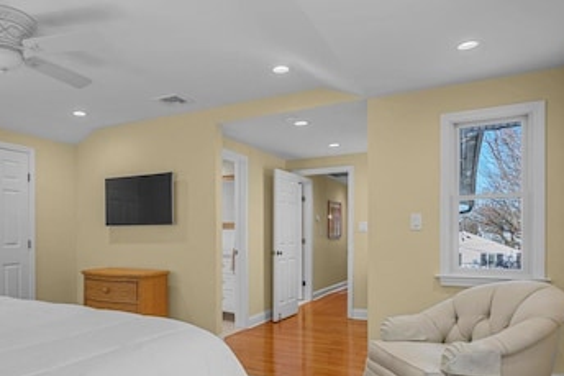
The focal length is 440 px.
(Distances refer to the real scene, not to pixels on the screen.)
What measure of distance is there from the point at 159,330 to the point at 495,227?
9.64 feet

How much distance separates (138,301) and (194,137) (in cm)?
173

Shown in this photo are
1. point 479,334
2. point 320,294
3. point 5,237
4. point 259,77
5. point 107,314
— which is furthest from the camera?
point 320,294

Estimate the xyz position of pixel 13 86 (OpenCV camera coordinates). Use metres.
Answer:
(-2.20, -0.83, 3.41)

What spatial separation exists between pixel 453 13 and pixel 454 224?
1.70 m

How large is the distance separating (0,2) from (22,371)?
2.00m

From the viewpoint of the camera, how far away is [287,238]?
608 cm

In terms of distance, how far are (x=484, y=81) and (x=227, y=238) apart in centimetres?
359

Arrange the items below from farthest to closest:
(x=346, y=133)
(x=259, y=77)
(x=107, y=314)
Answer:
1. (x=346, y=133)
2. (x=259, y=77)
3. (x=107, y=314)

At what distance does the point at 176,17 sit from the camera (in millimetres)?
2560

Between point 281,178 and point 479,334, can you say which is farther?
point 281,178

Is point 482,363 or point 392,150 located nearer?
point 482,363

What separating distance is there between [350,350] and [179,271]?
189 centimetres

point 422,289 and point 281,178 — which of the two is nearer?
point 422,289

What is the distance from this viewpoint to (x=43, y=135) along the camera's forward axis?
474 centimetres

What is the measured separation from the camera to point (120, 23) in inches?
102

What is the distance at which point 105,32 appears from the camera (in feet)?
8.75

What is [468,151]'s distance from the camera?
12.7ft

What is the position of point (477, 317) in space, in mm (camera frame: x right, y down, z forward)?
(1187, 823, 2940)

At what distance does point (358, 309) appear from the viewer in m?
6.20

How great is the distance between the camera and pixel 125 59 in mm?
3101

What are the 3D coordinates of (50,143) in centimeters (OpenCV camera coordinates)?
(-272, -52, 487)

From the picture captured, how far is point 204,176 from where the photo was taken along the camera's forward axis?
4423 mm
